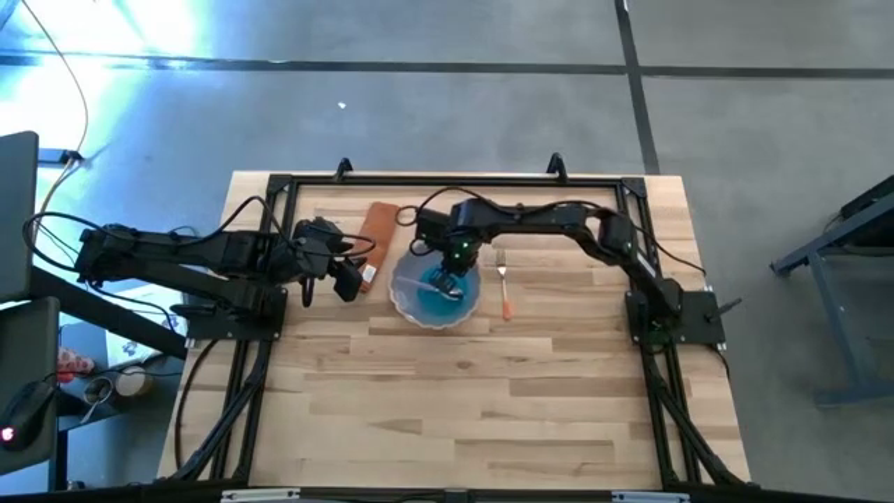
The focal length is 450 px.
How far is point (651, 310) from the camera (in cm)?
91.4
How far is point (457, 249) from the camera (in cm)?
90.8
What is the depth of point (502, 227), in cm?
79.5
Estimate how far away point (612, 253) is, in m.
0.740
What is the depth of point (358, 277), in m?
0.795
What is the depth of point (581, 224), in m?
0.733
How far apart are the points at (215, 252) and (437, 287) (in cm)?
43.0
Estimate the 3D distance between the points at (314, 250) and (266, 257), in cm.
7.9
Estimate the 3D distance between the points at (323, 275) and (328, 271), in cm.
1.4
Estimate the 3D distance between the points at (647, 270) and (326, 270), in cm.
59.6
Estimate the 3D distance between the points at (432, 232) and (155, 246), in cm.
46.5
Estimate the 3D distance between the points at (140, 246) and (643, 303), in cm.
91.9
